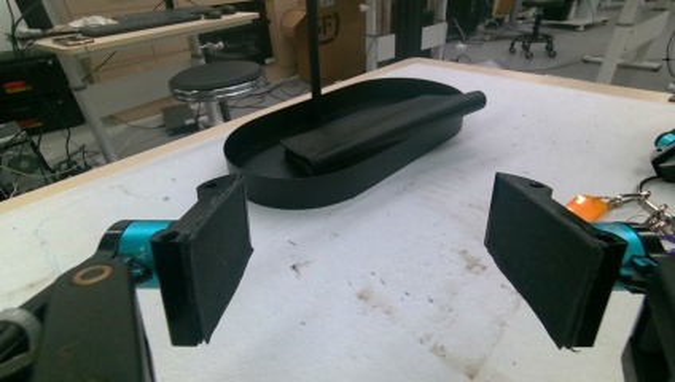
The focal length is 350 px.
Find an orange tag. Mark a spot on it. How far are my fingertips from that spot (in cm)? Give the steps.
Where the fingertips would meet: pixel (367, 213), depth ≈ 11.4 cm
Orange tag: pixel (586, 206), depth ≈ 25.8 cm
Forward = object depth - fingertip depth = 25.8 - 11.4 = 14.4 cm
Right of the fingertips ≈ 17.8 cm
Down from the fingertips ≈ 0.4 cm
Distance = √(forward² + right² + down²) = √(14.4² + 17.8² + 0.4²) = 22.9 cm
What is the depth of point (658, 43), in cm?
243.2
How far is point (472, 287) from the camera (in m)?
0.209
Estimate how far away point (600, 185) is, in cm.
28.9
